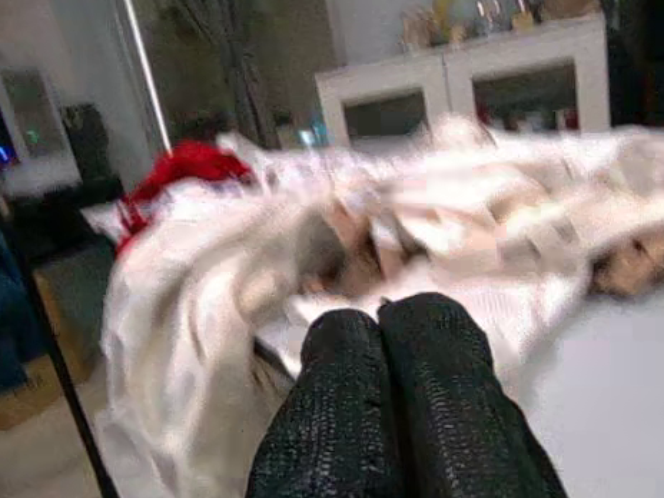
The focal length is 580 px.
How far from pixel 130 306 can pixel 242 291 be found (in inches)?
3.51

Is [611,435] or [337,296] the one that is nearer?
[611,435]

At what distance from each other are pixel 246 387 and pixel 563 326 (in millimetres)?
199

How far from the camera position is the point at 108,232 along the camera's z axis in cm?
82.6

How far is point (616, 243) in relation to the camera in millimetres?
342

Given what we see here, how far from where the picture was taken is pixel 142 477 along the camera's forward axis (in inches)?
17.27

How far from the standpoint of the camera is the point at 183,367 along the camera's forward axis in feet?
1.39

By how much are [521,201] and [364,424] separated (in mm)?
340

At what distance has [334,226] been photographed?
410 mm

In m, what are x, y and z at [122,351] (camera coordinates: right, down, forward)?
(-0.156, 0.076, 0.420)

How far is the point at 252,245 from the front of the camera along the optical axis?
46.9 cm

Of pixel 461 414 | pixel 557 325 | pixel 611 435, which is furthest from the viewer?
pixel 557 325

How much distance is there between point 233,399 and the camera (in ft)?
1.20

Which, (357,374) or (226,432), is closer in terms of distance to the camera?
(357,374)

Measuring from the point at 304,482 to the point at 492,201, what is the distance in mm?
339

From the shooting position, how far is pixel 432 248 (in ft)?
1.20

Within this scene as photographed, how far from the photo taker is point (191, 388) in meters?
0.41

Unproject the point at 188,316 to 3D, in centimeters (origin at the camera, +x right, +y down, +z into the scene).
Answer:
(-11.0, 5.2, 43.4)

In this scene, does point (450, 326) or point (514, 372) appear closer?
point (450, 326)

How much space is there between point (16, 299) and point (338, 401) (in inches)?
45.03

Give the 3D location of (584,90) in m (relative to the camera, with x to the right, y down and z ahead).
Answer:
(0.547, -0.343, 1.240)

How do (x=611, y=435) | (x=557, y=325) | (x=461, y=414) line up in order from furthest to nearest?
(x=557, y=325) > (x=611, y=435) > (x=461, y=414)
